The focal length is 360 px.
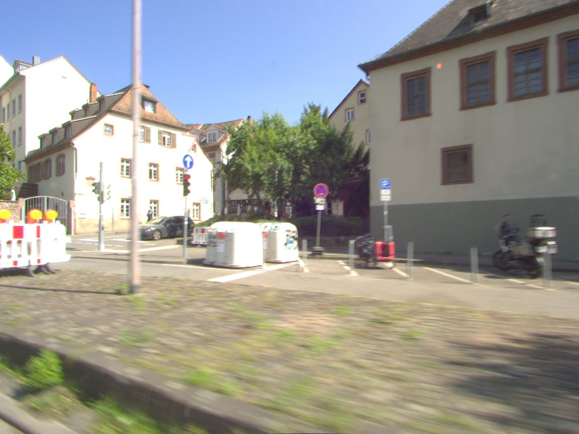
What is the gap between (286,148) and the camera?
1988 cm

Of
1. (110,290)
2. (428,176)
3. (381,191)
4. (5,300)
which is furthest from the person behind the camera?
(381,191)

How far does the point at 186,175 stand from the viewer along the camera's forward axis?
113 feet

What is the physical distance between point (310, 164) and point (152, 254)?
9658 mm

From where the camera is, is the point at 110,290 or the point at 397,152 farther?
the point at 397,152

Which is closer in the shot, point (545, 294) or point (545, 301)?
point (545, 301)

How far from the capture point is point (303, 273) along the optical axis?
36.7ft

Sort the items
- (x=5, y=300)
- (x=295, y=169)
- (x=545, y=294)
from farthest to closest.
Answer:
1. (x=295, y=169)
2. (x=545, y=294)
3. (x=5, y=300)

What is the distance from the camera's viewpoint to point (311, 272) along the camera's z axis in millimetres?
11489

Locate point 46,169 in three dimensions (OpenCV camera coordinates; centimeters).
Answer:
(-2061, -384, 3131)

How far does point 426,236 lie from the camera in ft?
56.0

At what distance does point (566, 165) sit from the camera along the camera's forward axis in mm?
13840

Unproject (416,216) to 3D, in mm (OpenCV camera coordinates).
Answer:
(6335, -37, 17443)

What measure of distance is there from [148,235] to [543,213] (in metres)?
20.8

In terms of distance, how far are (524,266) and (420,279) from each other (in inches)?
130

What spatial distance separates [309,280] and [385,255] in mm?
4168

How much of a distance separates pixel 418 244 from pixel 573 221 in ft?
20.4

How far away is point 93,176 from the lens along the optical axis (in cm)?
2803

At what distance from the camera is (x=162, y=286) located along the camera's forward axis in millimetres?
6167

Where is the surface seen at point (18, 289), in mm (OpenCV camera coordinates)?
(-4447, 1148, 6037)

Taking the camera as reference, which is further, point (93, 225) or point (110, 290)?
point (93, 225)

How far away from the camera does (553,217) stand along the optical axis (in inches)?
551

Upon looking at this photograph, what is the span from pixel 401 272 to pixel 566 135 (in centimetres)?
923
